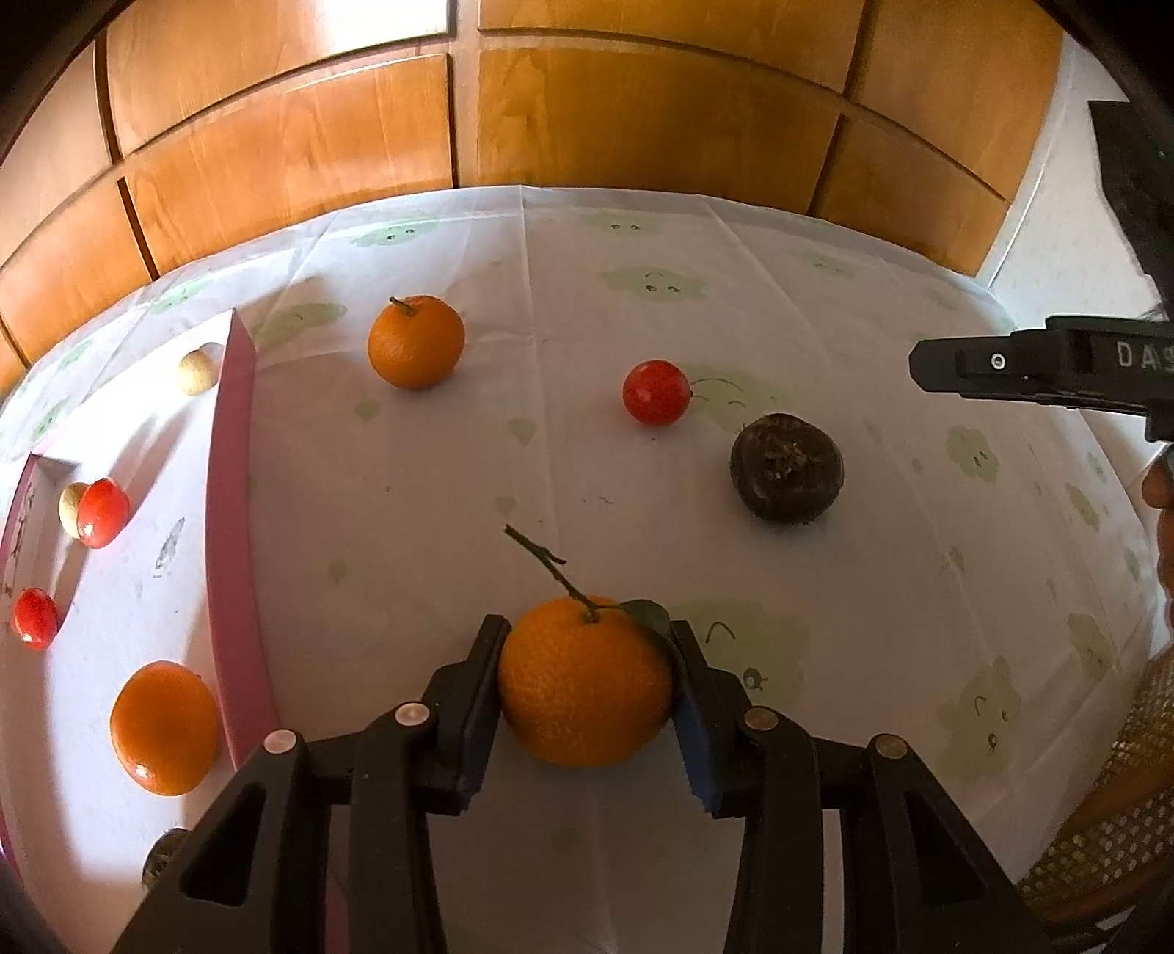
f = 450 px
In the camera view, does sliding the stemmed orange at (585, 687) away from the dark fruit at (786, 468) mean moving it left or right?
left
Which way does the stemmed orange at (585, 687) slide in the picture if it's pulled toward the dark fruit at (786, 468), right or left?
right
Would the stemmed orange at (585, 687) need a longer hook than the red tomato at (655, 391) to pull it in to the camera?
no
